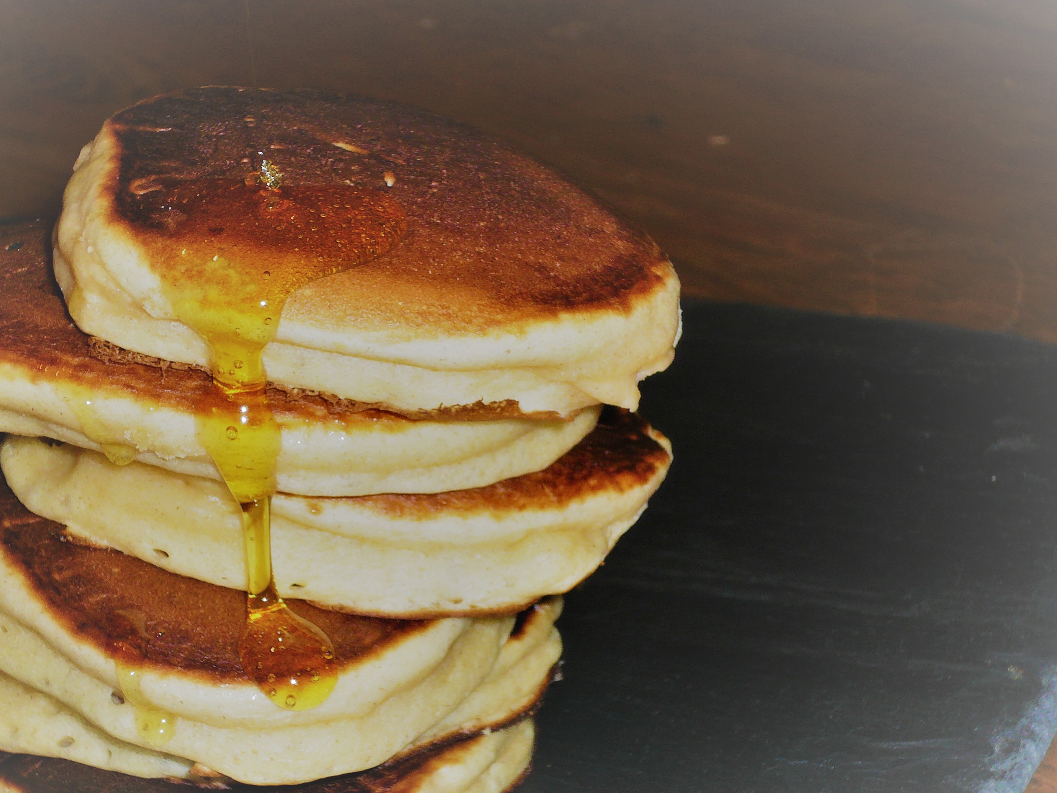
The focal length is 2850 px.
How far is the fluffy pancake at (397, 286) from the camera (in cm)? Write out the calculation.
Edges: (67, 184), (679, 322)
Real size ≈ 11.0 cm
Size in the image = √((679 − 67)² + (322 − 184)²) = 627 px
Depth = focal length × real size / size in the image = 2850 × 11.0 / 627 = 50.0 cm
